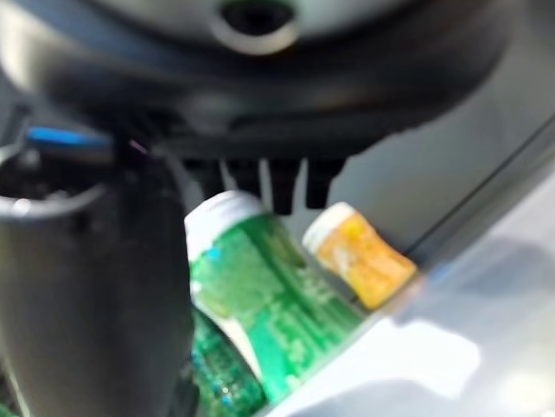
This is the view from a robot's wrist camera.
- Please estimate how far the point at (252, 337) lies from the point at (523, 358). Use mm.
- 82 millimetres
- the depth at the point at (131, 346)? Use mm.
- 65 millimetres
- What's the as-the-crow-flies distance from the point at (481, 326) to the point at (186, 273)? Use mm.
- 80 millimetres
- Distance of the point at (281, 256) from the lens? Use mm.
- 118 millimetres
